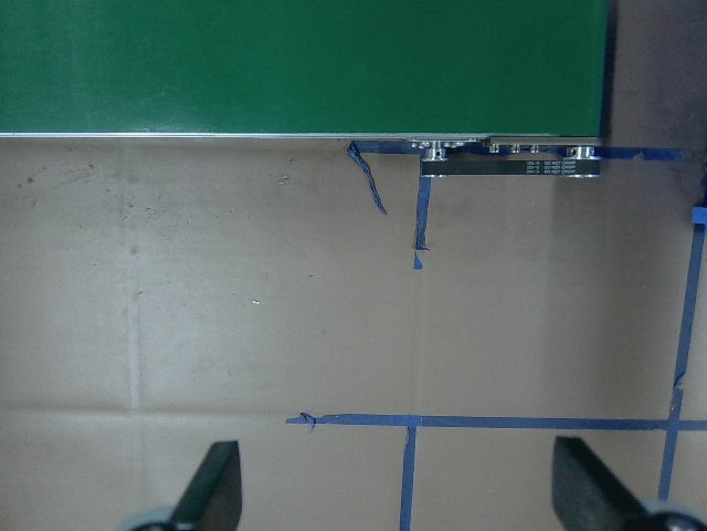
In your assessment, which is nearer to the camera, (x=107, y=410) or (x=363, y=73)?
(x=363, y=73)

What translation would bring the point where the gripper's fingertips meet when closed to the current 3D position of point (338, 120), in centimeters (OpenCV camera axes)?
(-2.4, -15.8, 19.5)

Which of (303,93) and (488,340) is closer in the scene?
(303,93)

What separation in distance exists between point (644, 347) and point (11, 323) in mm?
556

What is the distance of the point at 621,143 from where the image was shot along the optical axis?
16.79 inches

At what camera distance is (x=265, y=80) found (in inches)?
13.84

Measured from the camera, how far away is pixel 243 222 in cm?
43.5

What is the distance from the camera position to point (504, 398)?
18.14 inches

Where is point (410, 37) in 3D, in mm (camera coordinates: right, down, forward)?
(37, -155, 348)

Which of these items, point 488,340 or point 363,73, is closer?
point 363,73

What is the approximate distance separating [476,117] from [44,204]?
0.36 metres

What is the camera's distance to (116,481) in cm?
47.0

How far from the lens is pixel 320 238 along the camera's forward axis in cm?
43.7

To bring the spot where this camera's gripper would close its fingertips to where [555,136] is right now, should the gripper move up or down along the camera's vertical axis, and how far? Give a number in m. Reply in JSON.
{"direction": "up", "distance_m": 0.147}

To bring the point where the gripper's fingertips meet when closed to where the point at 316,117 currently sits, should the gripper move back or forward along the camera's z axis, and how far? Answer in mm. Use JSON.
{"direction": "forward", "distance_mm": 194}

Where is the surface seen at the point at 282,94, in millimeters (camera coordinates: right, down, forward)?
(-50, -117, 353)

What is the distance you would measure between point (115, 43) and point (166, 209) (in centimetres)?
13.4

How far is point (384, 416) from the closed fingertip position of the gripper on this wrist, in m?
0.31

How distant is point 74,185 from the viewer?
1.404 feet

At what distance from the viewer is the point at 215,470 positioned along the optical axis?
12.7cm

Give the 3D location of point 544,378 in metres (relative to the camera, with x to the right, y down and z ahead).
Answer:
(0.168, 0.101, 0.458)

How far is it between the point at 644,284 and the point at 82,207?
48.5 cm

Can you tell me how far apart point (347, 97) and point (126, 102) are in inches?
5.97

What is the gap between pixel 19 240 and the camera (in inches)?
17.11

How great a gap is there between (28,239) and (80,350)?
0.341 ft
